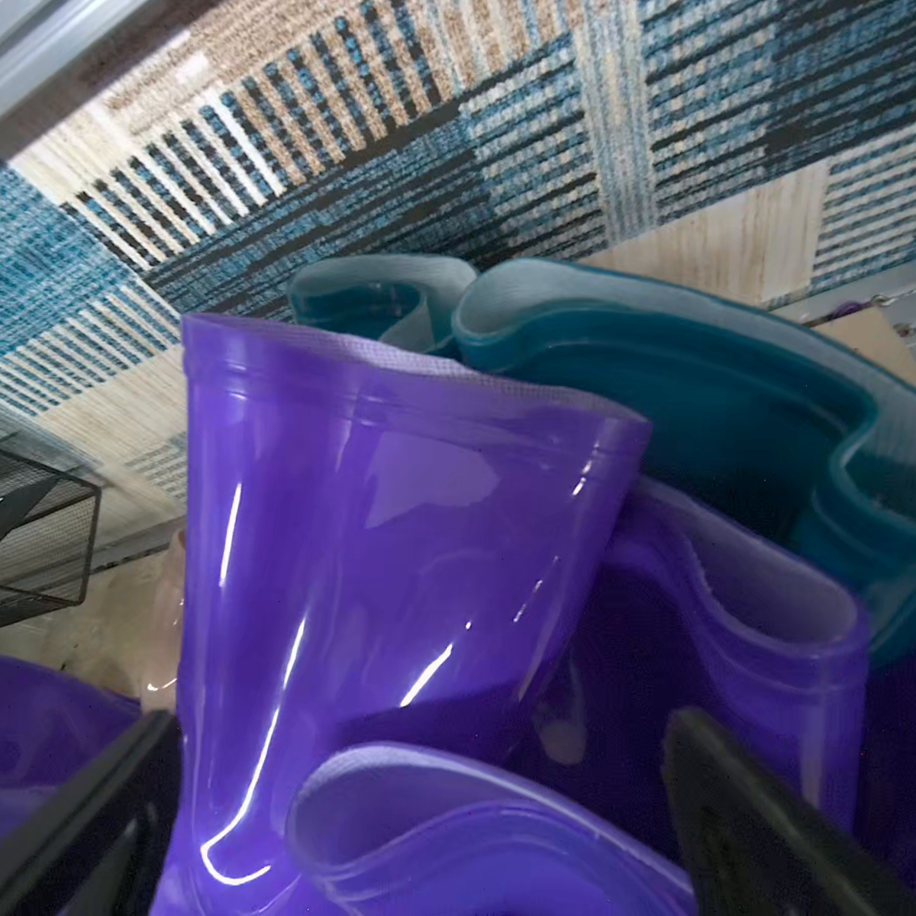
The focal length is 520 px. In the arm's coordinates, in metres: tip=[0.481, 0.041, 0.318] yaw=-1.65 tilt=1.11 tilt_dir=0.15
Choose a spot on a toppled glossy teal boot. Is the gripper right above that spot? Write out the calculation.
Toppled glossy teal boot: pixel (796, 437)
Going straight down, the gripper lands at: (509, 770)
Offset right in the image ≈ 0.090 m
Offset up in the image ≈ 0.074 m
Image right, in the arm's axes = (cos(yaw), sin(yaw)) = (cos(-1.65), sin(-1.65)) = (-0.079, -0.997)
Image up, in the arm's axes = (-sin(yaw), cos(yaw)) = (0.997, -0.079)
Move = offset right · image right + offset up · image up = 0.090 · (-0.079, -0.997) + 0.074 · (0.997, -0.079) = (0.067, -0.096) m
Target = tip + move = (0.481, 0.041) + (0.067, -0.096) = (0.548, -0.055) m
Length of the move = √(0.067² + (-0.096)²) = 0.117 m
Lined up (within 0.02 m)? 0.117 ≥ 0.02, so no
